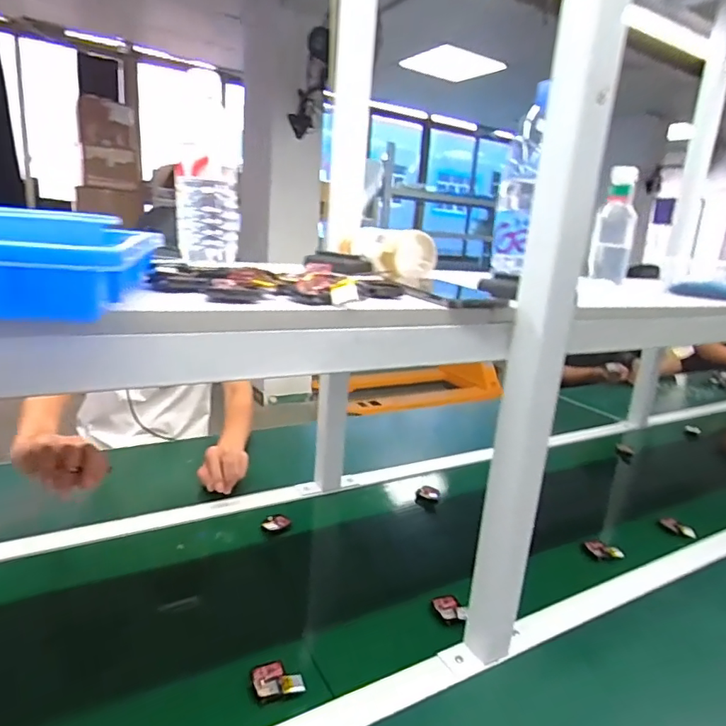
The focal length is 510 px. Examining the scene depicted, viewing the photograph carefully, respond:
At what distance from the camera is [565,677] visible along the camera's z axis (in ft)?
1.958

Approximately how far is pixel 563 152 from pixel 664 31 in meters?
1.218

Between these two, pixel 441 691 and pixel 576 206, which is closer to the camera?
pixel 576 206

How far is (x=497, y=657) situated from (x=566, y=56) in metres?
0.616

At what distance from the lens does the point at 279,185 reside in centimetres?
256.6

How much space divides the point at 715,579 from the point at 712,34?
1.167 metres

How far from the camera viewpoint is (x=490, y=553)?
0.570 meters

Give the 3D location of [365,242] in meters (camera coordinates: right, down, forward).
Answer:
(0.004, -0.172, 0.734)

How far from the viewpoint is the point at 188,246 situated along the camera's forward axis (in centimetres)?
64.3

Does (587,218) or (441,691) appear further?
(441,691)

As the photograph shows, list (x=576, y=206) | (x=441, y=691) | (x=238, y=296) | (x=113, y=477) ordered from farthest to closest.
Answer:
1. (x=113, y=477)
2. (x=441, y=691)
3. (x=576, y=206)
4. (x=238, y=296)

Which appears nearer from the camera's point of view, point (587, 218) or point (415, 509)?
point (587, 218)

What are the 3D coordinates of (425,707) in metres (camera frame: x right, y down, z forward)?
(0.066, 0.360, 0.532)

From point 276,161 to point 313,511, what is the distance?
2.059m

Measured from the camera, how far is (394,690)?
0.562m

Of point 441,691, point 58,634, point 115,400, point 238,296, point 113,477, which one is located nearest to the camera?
point 238,296

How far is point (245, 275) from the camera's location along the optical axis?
18.19 inches

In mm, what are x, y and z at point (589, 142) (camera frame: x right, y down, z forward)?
(197, -192, 448)

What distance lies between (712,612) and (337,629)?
23.85 inches

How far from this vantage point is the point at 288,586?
1.166 metres

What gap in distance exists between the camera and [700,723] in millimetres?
543

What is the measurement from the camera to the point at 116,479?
1280 millimetres

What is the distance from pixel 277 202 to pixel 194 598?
1.945 metres
